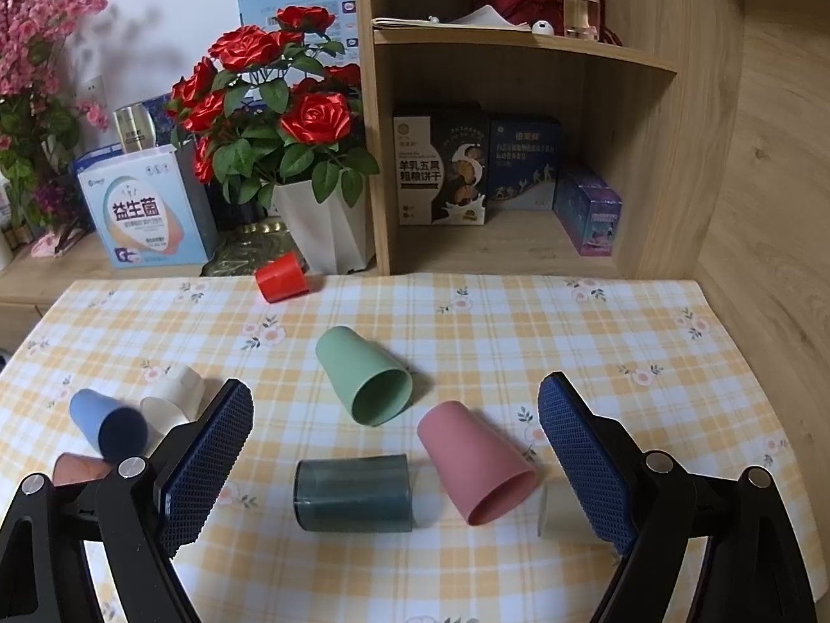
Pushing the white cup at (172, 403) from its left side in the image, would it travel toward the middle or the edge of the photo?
The middle.
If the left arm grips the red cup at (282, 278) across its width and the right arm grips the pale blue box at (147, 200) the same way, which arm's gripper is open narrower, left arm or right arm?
Left arm.
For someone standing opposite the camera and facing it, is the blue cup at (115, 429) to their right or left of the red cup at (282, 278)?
Right.
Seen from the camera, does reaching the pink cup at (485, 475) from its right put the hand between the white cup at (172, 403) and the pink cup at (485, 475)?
No.
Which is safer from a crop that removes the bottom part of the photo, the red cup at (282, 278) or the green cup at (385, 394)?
The red cup.
